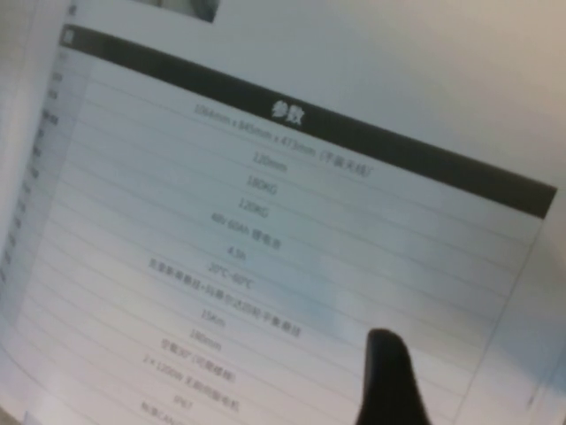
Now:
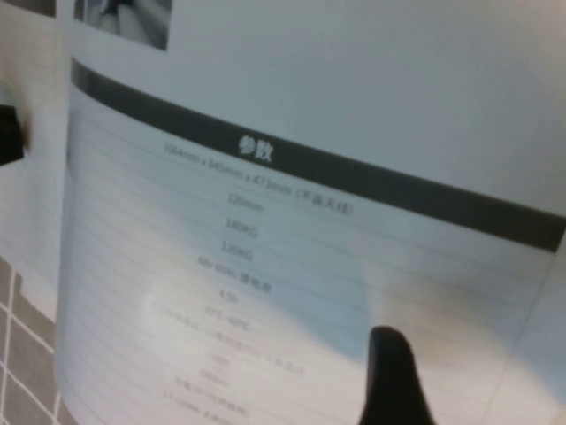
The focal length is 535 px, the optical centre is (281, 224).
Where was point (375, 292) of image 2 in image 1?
[345, 257]
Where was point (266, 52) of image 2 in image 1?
[258, 22]
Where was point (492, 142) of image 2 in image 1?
[464, 113]
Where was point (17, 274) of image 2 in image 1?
out of view
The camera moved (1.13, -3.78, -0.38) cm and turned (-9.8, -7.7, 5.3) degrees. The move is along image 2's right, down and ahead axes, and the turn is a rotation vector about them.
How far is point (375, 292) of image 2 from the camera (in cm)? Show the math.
Match in image 1: (345, 257)
Lens distortion: small
With the camera's turn undone = (345, 257) rotated by (9.8, 7.7, -5.3) degrees = (419, 155)
Shift in y = 155 - 292 = -137 px
Pixels from centre = 155 - 224 = -69 px
Depth = (focal length * move down - pixels from centre * move ahead) / shift = (535 * (-3.78) - (-69) * (-0.38)) / (-137) = (-2022.3 - 26.22) / (-137) = -2048.52 / (-137) = 15.0 cm
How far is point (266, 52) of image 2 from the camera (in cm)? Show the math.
Match in image 1: (258, 22)
Lens distortion: small
With the camera's turn undone = (258, 22) rotated by (9.8, 7.7, -5.3) degrees = (307, -91)
Shift in y = -91 - 52 = -143 px
Pixels from centre = -91 - 224 = -315 px
Depth = (focal length * move down - pixels from centre * move ahead) / shift = (535 * (-3.78) - (-315) * (-0.38)) / (-143) = (-2022.3 - 119.7) / (-143) = -2142 / (-143) = 15.0 cm
